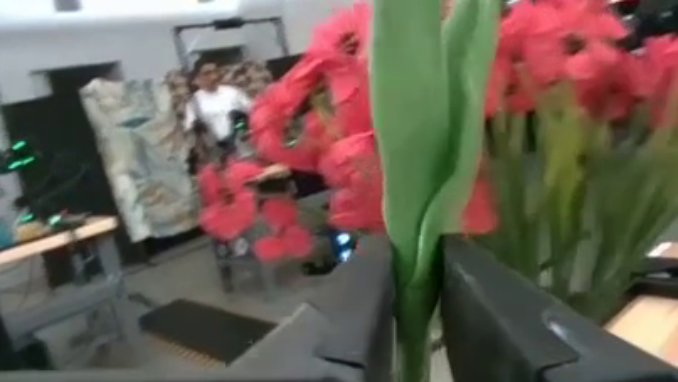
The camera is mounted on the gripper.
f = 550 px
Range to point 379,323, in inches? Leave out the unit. 2.8
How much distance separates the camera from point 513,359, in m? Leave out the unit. 0.066
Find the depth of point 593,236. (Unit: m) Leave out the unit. 0.258
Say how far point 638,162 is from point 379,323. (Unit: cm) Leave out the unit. 21.8
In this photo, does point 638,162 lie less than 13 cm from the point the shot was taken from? nope
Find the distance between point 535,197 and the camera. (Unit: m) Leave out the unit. 0.251
